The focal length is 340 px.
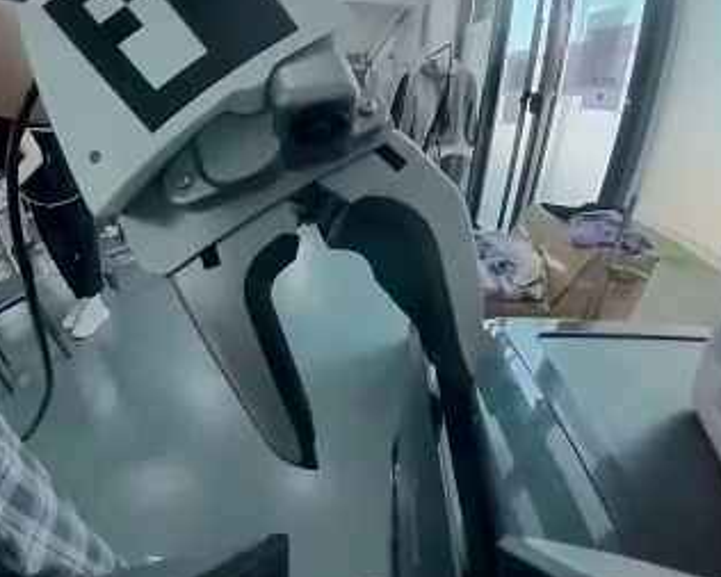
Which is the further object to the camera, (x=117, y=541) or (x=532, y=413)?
(x=117, y=541)

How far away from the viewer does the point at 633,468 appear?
11.0 cm

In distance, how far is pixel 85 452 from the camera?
3.320 feet

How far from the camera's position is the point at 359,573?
712mm

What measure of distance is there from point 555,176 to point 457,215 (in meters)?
2.283

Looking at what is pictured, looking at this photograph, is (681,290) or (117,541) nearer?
(117,541)

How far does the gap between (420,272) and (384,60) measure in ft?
16.914

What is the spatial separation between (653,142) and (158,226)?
5.792 ft

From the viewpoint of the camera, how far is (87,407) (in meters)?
1.209

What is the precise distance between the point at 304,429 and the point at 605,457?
134 millimetres

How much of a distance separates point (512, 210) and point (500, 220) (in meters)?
0.149

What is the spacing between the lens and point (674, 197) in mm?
1071

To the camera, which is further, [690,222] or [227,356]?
[690,222]

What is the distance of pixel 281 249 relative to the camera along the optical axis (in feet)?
0.432

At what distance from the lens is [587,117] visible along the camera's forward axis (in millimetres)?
1613

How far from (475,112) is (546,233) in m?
2.242

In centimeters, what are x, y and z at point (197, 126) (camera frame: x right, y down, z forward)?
(-4.9, -5.0, 10.0)

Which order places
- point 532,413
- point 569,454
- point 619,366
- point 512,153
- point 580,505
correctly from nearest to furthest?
1. point 580,505
2. point 569,454
3. point 532,413
4. point 619,366
5. point 512,153

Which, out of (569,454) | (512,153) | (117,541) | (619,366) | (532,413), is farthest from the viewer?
(512,153)

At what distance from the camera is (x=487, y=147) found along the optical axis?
9.547 ft

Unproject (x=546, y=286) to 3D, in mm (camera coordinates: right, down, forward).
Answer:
(611, -29, 1061)

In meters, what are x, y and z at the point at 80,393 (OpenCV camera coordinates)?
(-1.258, 0.392, 1.275)

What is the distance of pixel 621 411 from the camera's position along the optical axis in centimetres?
14.2
